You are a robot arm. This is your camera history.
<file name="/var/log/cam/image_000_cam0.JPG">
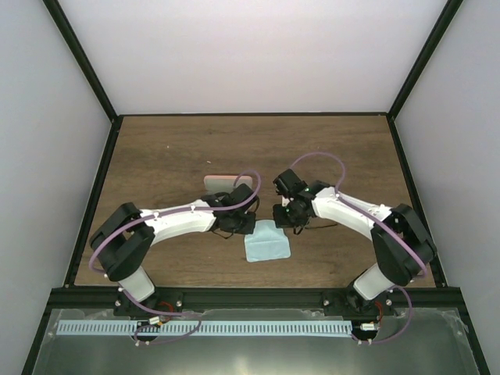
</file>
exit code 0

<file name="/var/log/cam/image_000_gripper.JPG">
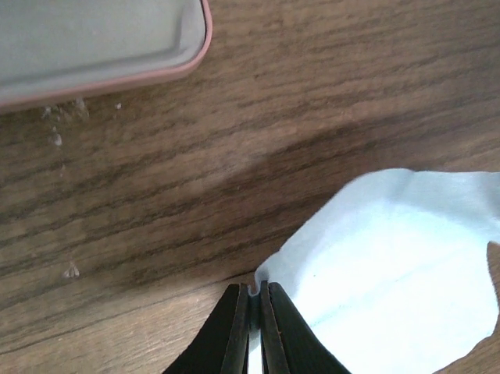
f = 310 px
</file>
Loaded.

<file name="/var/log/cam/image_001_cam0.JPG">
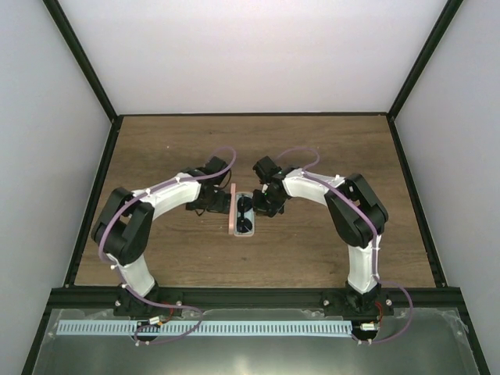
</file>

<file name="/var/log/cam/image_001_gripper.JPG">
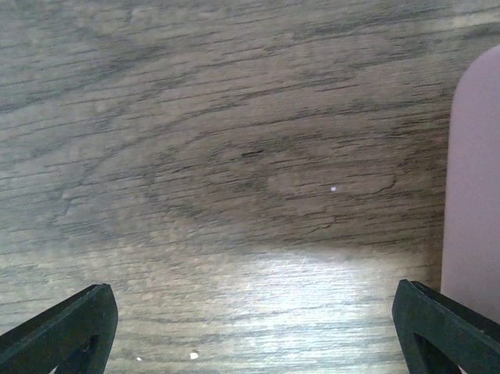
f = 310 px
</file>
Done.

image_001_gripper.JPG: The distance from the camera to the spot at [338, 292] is 12.3 centimeters.
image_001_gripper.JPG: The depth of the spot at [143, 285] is 12.5 centimeters.
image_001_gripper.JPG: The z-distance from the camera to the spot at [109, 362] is 13.4 centimeters.
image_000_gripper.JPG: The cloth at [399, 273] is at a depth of 12.7 centimeters.
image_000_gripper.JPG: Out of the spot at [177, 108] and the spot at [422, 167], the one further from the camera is the spot at [422, 167].
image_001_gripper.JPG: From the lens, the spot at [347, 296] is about 12.3 centimeters away.
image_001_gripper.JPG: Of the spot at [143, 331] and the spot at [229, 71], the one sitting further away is the spot at [143, 331].
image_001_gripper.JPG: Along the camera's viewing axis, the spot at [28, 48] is 10.7 centimeters out.
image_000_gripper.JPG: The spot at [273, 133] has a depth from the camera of 12.5 centimeters.
